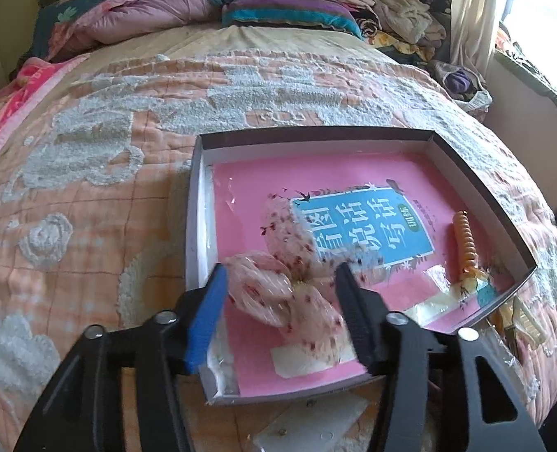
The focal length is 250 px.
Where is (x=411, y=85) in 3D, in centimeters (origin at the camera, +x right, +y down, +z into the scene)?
(32.6, -33.8, 48.6)

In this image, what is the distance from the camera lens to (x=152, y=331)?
0.069 m

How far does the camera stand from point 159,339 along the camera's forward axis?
0.217ft

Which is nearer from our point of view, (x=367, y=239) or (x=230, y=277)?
(x=230, y=277)

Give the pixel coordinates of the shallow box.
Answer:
(481, 189)

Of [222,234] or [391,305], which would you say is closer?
[391,305]

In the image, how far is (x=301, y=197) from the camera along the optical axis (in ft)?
0.765

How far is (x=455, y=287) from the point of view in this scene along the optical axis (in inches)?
7.08

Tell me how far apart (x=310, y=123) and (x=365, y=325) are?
304 millimetres

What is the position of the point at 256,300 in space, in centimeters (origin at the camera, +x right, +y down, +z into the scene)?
(-1.2, 4.1, 13.5)

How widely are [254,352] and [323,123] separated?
296 mm

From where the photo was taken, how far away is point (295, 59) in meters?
0.496

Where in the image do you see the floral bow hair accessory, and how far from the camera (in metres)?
(292, 275), 0.160 metres

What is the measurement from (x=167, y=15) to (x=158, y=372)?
1.216m

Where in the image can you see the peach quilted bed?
(74, 192)

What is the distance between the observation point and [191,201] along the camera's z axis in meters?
0.179

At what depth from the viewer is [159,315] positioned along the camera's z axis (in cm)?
7.7

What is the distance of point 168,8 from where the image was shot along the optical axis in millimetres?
693

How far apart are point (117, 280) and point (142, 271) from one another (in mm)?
23

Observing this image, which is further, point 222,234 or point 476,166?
point 476,166
